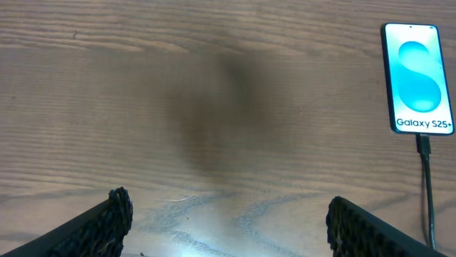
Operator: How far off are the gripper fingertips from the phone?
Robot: 33.0 centimetres
